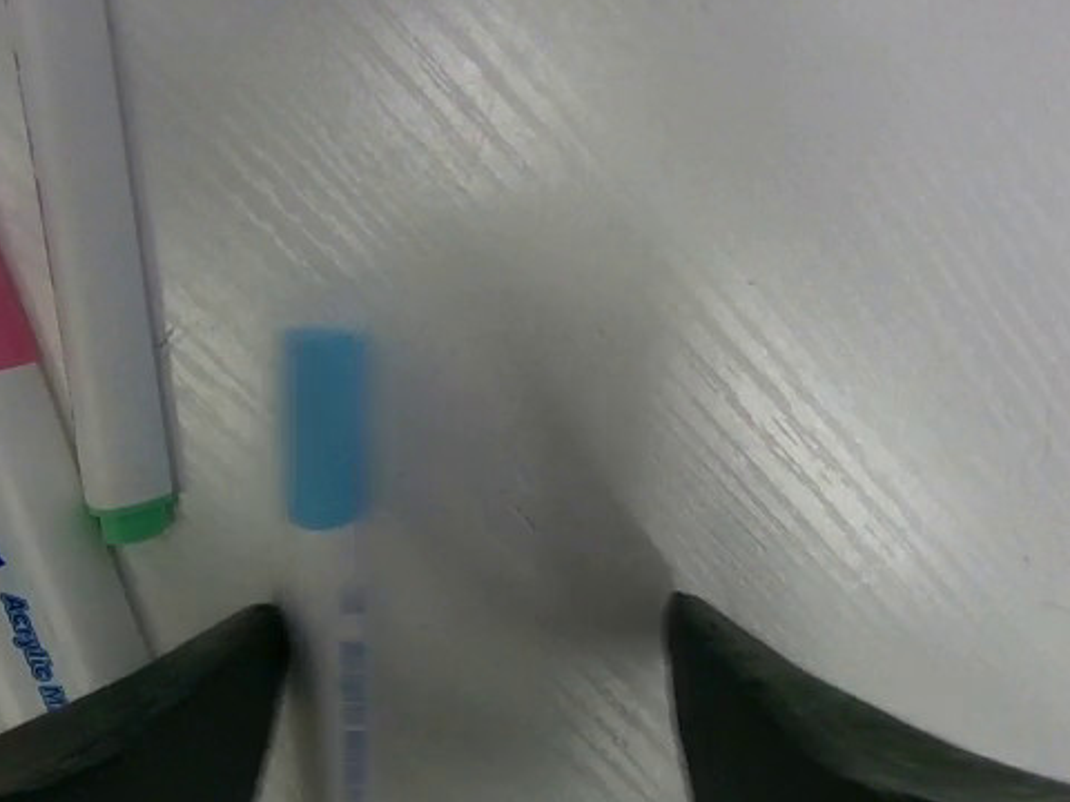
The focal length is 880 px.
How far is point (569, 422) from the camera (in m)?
0.14
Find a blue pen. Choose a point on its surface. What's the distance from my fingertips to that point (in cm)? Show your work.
Where the fingertips would meet: pixel (472, 619), depth ≈ 14.9 cm
Blue pen: pixel (324, 598), depth ≈ 14.9 cm
Forward = object depth - fingertip depth = 14.9 - 14.9 = 0.0 cm
Right of the fingertips ≈ -2.5 cm
Down from the fingertips ≈ -0.4 cm
Distance = √(forward² + right² + down²) = √(0.0² + (-2.5)² + (-0.4)²) = 2.5 cm
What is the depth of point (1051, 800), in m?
0.07
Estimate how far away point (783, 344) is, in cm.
14.1
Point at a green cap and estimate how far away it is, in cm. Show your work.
Location: (139, 522)
Opposite edges: (102, 528), (172, 515)
Size in the image = √((172 - 102)² + (528 - 515)²) = 71 px
True size ≈ 1.1 cm
Distance = focal length · true size / size in the image = 880 · 1.1 / 71 = 13.6 cm
